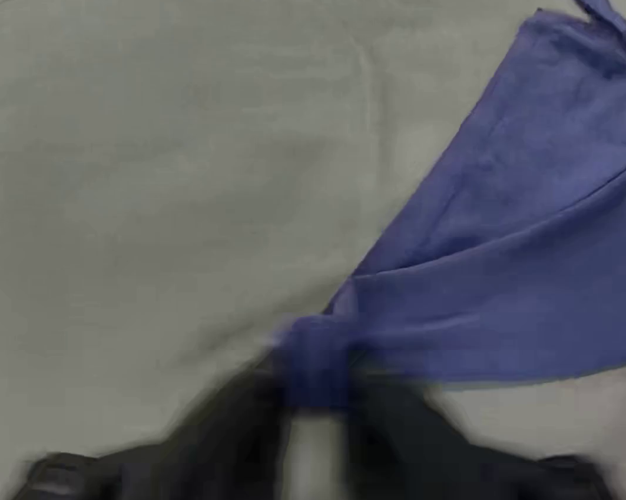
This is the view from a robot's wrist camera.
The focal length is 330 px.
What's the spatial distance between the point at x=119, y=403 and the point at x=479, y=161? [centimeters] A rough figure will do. 21 cm
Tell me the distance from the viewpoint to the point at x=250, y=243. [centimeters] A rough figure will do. 14 cm
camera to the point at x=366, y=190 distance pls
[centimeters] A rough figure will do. 16 cm
